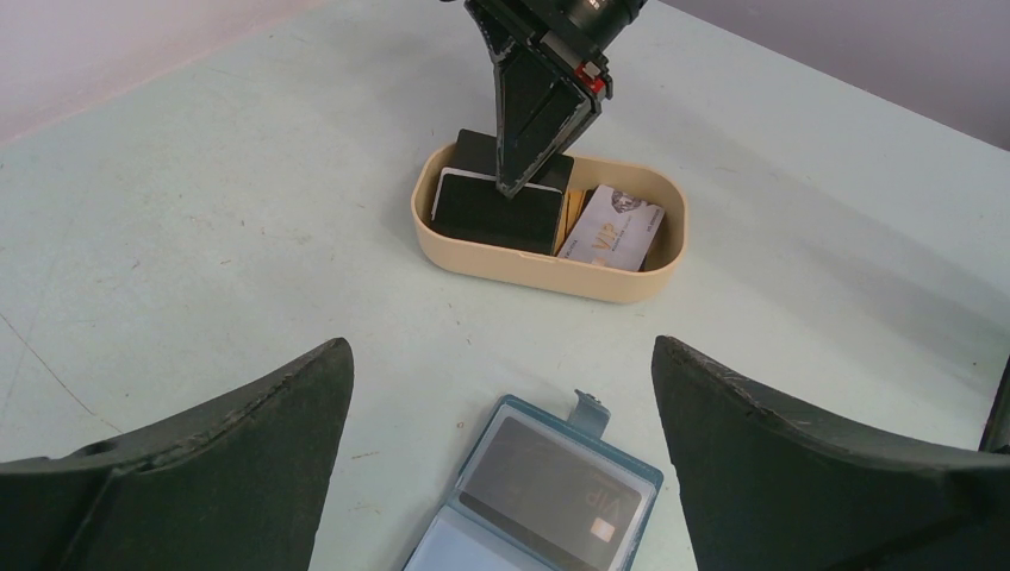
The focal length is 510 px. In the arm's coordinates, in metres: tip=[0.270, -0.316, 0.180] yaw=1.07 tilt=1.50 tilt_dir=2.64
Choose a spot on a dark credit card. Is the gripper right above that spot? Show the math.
Dark credit card: at (537, 490)
Spot straight below the gripper: (495, 488)
Error right in the picture ~ 0.022 m
Error up in the picture ~ -0.001 m
Picture right, in the arm's axes = (cos(yaw), sin(yaw)) = (cos(1.07), sin(1.07)) = (0.480, 0.877)
Picture up, in the arm's axes = (-sin(yaw), cos(yaw)) = (-0.877, 0.480)
Move = error right * picture right + error up * picture up = 0.022 * (0.480, 0.877) + (-0.001) * (-0.877, 0.480) = (0.011, 0.019) m
New position = tip + move = (0.270, -0.316) + (0.011, 0.019) = (0.281, -0.297) m
Distance to move = sqrt(0.011**2 + 0.019**2) = 0.022 m
Lined up (within 0.02 m)? 0.022 >= 0.02, so no
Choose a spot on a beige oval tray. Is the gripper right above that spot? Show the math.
Beige oval tray: at (481, 261)
Spot straight below the gripper: (495, 488)
Error right in the picture ~ -0.011 m
Error up in the picture ~ 0.141 m
Picture right, in the arm's axes = (cos(yaw), sin(yaw)) = (cos(1.07), sin(1.07)) = (0.480, 0.877)
Picture up, in the arm's axes = (-sin(yaw), cos(yaw)) = (-0.877, 0.480)
Move = error right * picture right + error up * picture up = -0.011 * (0.480, 0.877) + 0.141 * (-0.877, 0.480) = (-0.129, 0.058) m
New position = tip + move = (0.270, -0.316) + (-0.129, 0.058) = (0.141, -0.258) m
Distance to move = sqrt((-0.129)**2 + 0.058**2) = 0.141 m
Lined up (within 0.02 m)? 0.141 >= 0.02, so no
